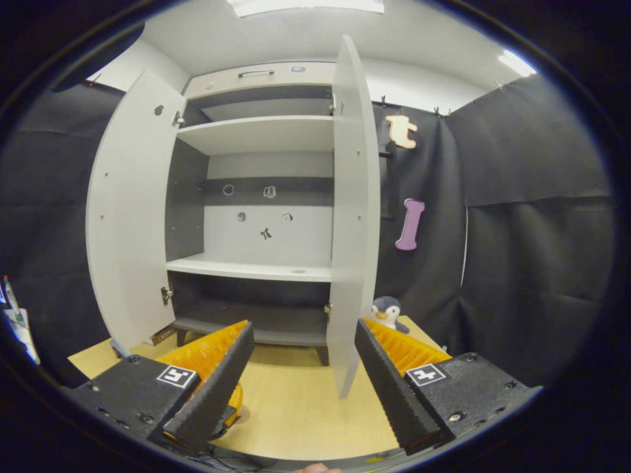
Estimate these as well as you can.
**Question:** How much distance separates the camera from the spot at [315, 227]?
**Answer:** approx. 82.1 centimeters

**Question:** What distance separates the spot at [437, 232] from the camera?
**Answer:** approx. 100.6 centimeters

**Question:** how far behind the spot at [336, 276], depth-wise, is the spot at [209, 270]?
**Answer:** approx. 9.7 centimeters

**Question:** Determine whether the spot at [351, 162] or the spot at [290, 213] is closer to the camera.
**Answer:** the spot at [351, 162]

